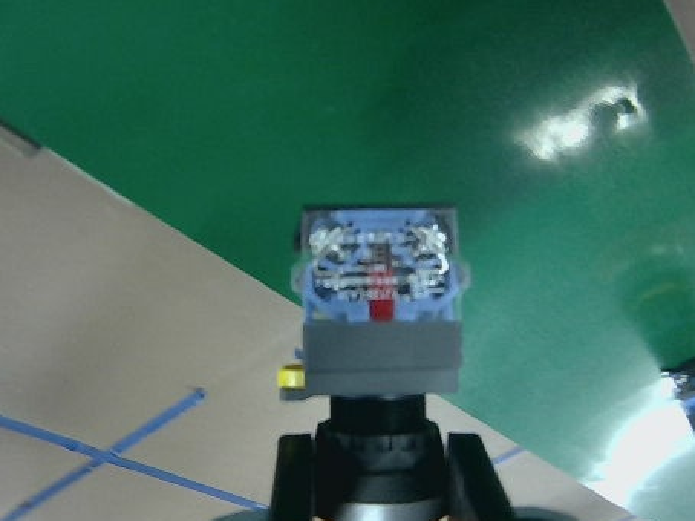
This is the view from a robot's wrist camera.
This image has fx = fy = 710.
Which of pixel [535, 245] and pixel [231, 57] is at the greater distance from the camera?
Pixel [535, 245], I'd say.
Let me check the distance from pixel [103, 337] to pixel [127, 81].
Approximately 214 mm.
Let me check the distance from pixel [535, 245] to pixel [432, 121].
My estimate is 75 mm.
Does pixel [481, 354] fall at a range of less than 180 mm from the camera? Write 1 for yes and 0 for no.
0
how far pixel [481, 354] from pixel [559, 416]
approx 80 mm
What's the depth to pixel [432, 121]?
Roughly 207 mm from the viewpoint.
